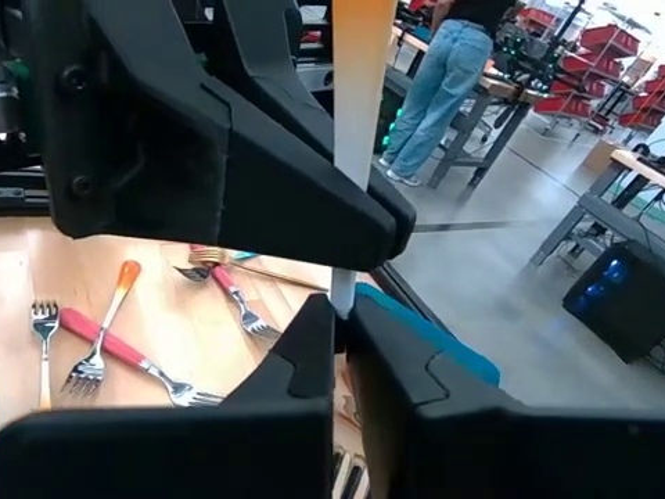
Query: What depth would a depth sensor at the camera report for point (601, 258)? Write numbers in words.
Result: nine feet
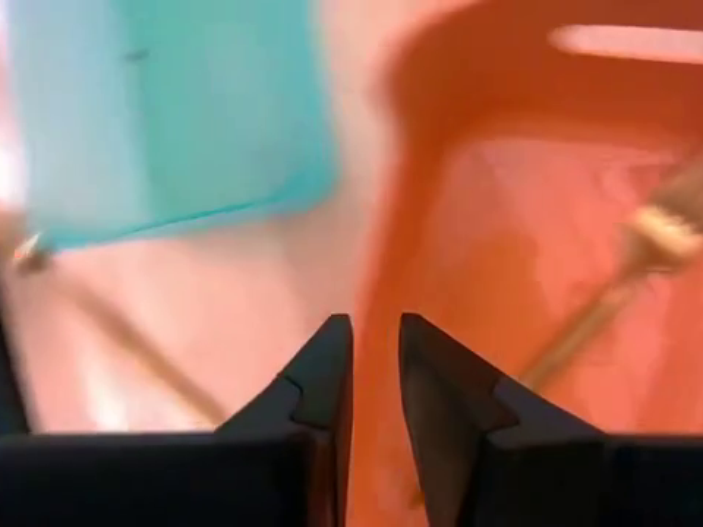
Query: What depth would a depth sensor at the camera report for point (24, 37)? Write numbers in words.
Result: one foot
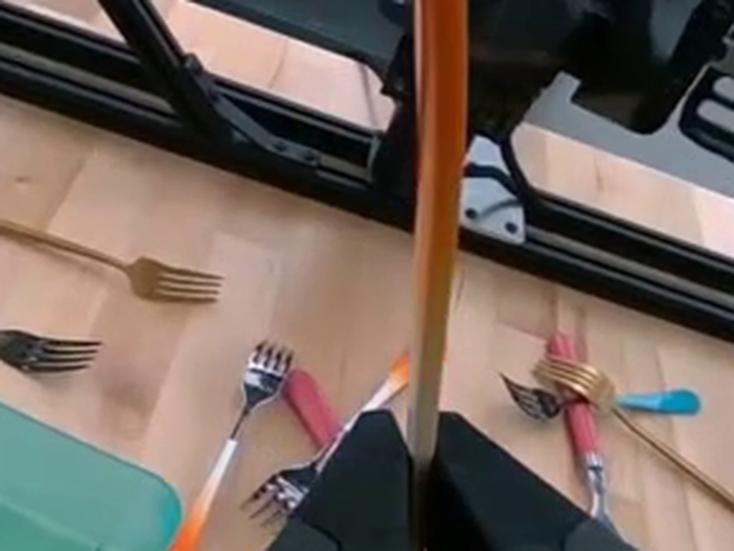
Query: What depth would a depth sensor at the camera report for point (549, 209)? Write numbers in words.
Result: two feet
